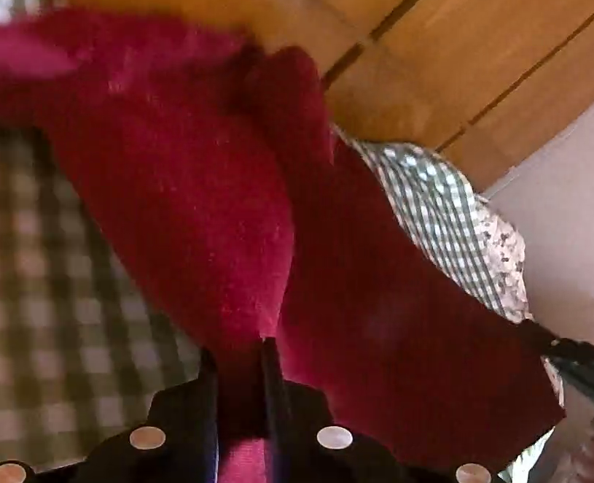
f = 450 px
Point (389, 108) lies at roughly 27.9 in from the camera.
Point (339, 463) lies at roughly 2.9 in from the camera.
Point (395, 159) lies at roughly 29.8 in from the camera.
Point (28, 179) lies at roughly 9.0 in from the camera.
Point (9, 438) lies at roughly 5.9 in from the camera.
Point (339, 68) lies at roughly 23.4 in from the camera.
